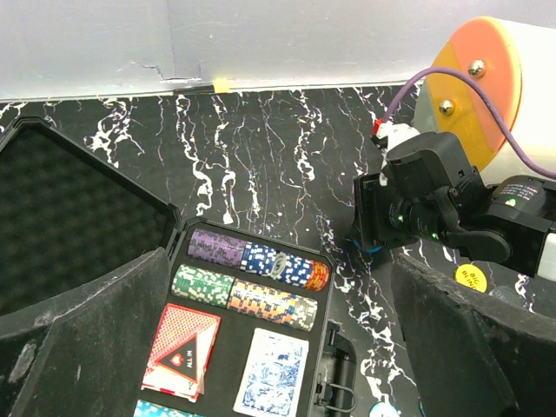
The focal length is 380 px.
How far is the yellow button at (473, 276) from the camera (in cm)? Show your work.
Real size ~ 5.1 cm
Endpoints: (456, 269), (486, 282)
Apparent size = sqrt((486 - 456)**2 + (282 - 269)**2) = 33 px
Distance = focal length * real size / apparent size = 380 * 5.1 / 33 = 58.7 cm
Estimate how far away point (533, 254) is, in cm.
30.7
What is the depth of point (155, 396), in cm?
39.5
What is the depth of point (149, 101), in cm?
64.3
